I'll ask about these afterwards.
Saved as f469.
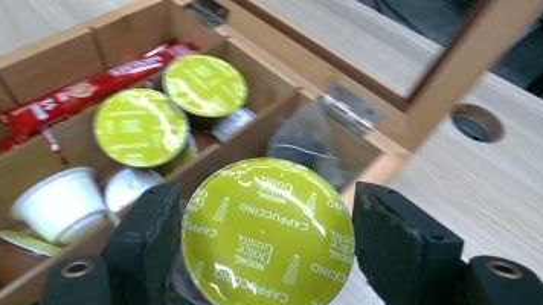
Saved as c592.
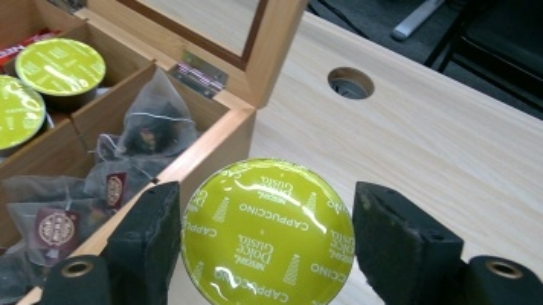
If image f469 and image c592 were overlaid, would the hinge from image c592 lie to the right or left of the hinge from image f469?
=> left
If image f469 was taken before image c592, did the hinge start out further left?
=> no
